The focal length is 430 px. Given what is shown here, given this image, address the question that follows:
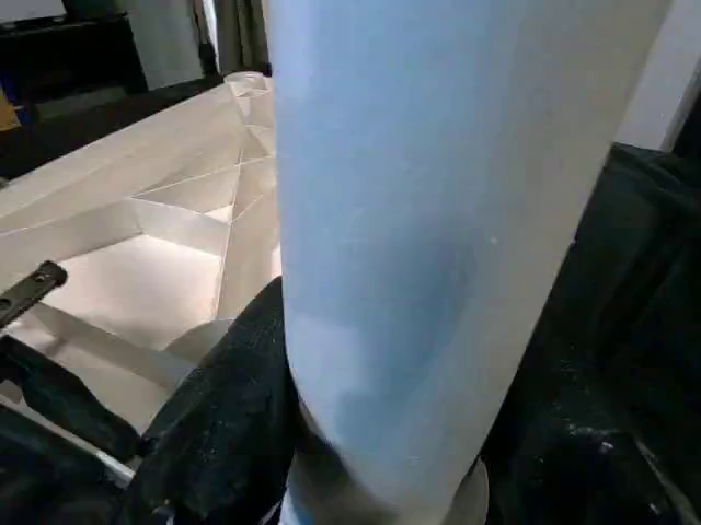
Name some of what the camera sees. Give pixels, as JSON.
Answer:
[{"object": "leg", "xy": [438, 219]}]

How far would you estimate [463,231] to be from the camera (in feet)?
0.17

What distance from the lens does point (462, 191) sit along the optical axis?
4.9 centimetres

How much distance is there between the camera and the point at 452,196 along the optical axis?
0.05 metres

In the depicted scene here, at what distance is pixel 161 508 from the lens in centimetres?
5.3
